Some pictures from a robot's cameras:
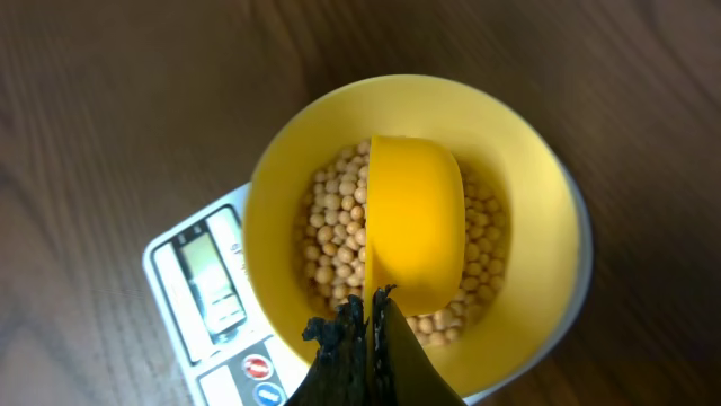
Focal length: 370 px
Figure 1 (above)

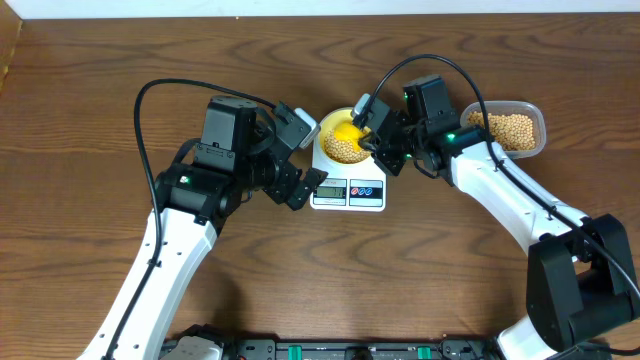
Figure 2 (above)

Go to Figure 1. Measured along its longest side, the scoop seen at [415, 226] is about six centimetres.
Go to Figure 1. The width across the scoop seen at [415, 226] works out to three centimetres.
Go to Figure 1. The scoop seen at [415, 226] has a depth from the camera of eleven centimetres.
